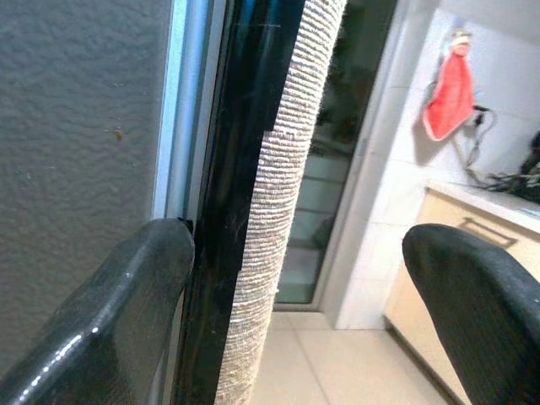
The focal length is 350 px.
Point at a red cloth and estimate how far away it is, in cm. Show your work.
Position in the image: (445, 97)
Endpoints: (436, 80), (474, 94)
Apparent size = √((474 − 436)² + (94 − 80)²) = 40 px
Real size ≈ 13.4 cm
Distance from the camera = focal length × real size / apparent size = 350 × 13.4 / 40 = 117.2 cm
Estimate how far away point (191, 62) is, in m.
0.086
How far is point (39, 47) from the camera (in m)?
0.081
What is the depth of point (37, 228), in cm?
9.6
